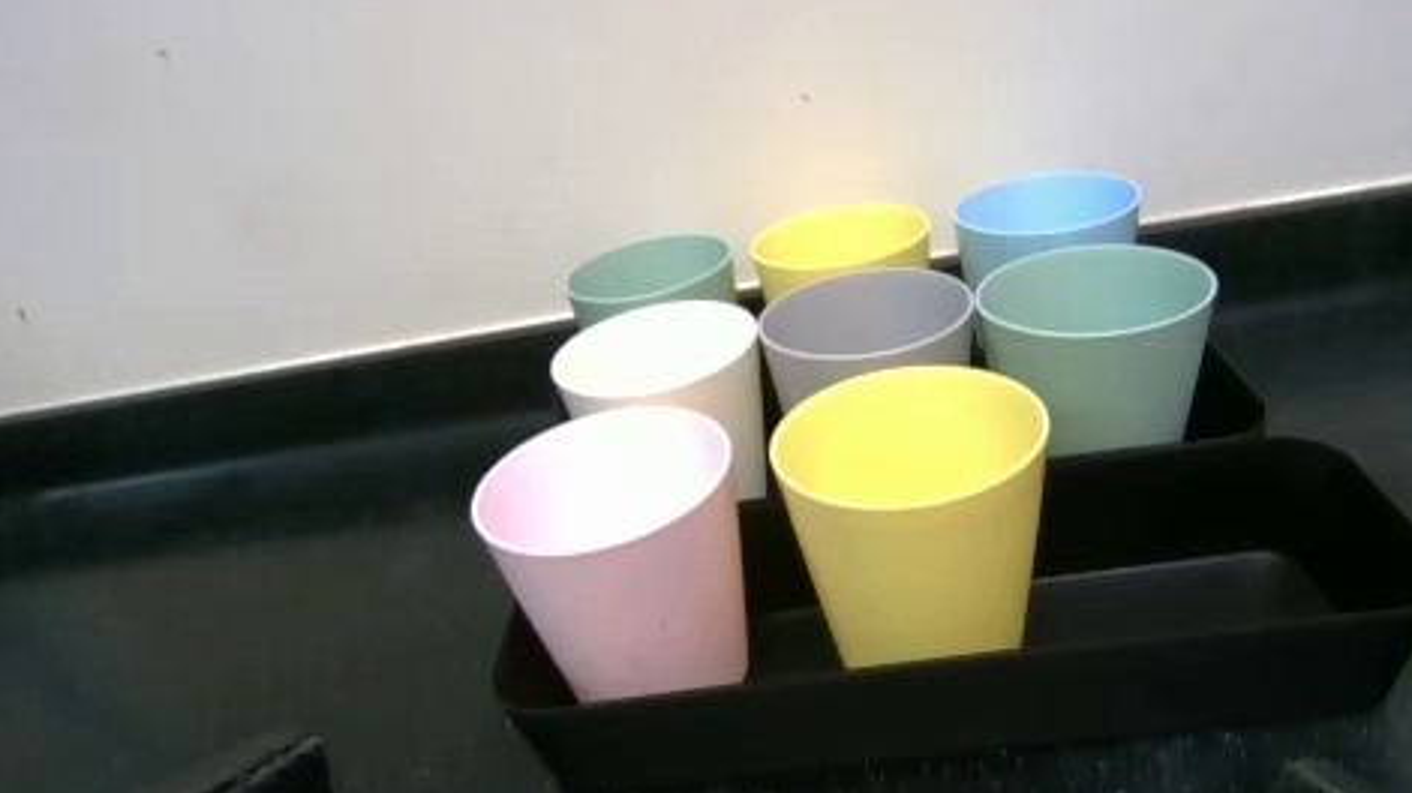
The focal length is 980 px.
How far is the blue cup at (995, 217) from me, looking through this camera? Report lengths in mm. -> ~410mm
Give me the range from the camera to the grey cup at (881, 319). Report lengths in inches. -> ~15.6in
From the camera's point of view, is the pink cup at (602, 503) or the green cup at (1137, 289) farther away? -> The green cup
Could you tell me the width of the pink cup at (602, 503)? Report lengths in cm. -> ~6.5cm
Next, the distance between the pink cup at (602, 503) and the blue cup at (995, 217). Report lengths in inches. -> ~8.6in
